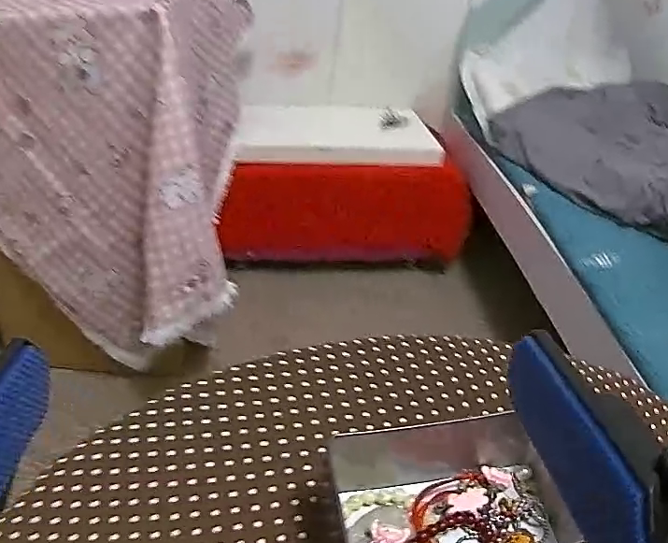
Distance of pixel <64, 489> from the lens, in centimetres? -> Roughly 30.8 cm
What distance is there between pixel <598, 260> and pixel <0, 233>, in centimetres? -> Roughly 117.6 cm
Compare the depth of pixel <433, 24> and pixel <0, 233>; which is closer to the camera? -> Pixel <0, 233>
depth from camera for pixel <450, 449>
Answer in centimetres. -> Roughly 32.4 cm
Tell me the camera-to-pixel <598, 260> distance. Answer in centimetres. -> Roughly 108.5 cm
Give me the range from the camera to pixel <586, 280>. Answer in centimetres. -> Roughly 105.3 cm
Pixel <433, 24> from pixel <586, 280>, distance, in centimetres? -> Roughly 94.4 cm
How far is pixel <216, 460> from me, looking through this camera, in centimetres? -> Roughly 34.8 cm
